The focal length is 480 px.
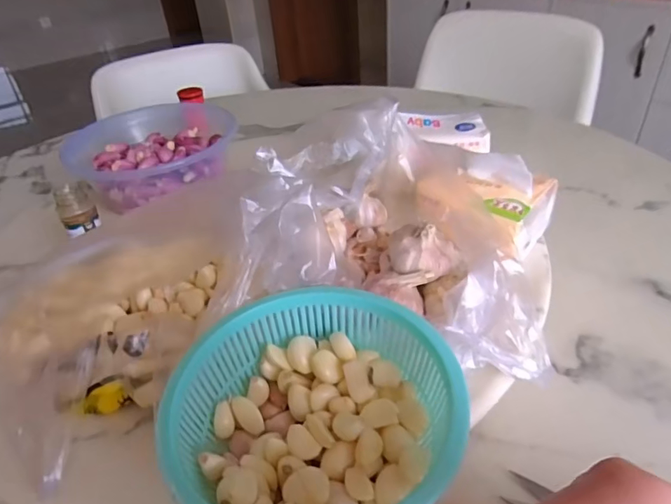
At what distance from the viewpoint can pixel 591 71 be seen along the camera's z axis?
110.3 cm

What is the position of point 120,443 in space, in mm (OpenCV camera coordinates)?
(-169, 150, 375)

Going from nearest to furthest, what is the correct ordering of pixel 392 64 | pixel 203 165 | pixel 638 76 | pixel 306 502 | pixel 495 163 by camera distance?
pixel 306 502, pixel 495 163, pixel 203 165, pixel 638 76, pixel 392 64

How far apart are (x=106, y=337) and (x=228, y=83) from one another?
1.144 m

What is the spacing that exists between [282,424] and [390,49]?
7.077 ft

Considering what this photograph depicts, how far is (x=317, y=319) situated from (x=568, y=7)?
161.0 cm

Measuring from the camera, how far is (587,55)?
1.090 m

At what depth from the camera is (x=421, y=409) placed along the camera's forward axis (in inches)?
13.03

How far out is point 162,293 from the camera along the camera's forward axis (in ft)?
1.505

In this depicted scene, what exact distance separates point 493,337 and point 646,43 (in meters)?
1.450

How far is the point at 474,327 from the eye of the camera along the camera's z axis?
359 millimetres

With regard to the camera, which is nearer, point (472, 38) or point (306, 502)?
point (306, 502)

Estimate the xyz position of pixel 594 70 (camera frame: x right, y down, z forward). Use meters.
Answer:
(0.598, -0.419, 1.102)

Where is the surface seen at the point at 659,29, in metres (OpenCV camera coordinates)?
(0.911, -0.626, 1.340)

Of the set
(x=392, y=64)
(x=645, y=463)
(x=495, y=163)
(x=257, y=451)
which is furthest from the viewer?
(x=392, y=64)

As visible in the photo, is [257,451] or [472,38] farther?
[472,38]

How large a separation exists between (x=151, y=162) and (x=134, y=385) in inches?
14.42

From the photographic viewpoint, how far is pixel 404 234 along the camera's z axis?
0.443 meters

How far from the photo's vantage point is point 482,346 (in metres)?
0.342

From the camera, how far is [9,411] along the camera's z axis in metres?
0.370

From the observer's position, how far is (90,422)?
1.236ft

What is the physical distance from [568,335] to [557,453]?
136 millimetres

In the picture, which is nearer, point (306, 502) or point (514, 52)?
point (306, 502)
